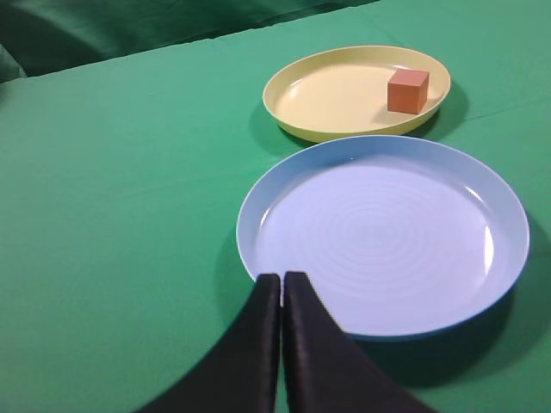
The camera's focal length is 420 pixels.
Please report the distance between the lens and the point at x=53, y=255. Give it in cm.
36.7 cm
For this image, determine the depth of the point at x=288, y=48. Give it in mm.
637 mm
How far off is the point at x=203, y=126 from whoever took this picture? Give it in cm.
49.9 cm
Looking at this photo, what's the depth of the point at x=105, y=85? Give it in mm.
634 mm
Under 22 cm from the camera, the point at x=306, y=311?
Yep
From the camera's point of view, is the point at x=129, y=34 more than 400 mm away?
Yep
